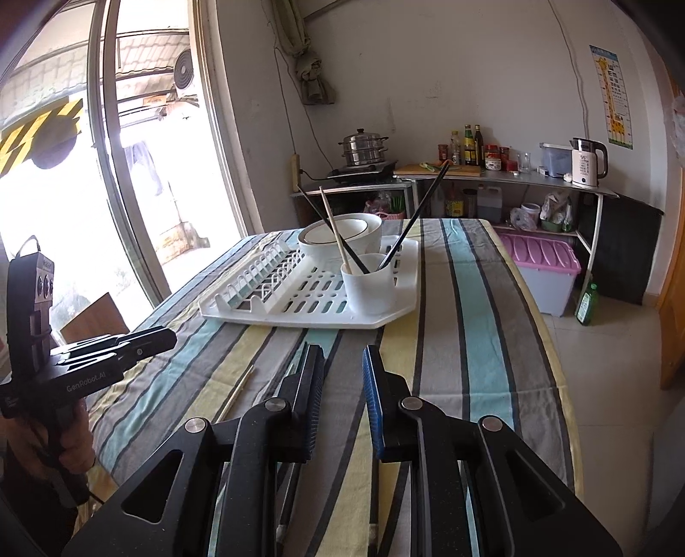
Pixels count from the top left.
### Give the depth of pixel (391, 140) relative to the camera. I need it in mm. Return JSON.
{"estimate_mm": 1512}

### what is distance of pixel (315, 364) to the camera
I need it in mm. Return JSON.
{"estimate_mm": 104}

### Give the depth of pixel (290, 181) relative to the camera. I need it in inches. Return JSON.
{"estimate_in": 58.6}

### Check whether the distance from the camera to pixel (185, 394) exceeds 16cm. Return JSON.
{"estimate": true}

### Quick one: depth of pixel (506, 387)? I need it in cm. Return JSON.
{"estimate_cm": 21.4}

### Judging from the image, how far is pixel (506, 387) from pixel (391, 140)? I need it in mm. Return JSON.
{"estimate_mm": 1684}

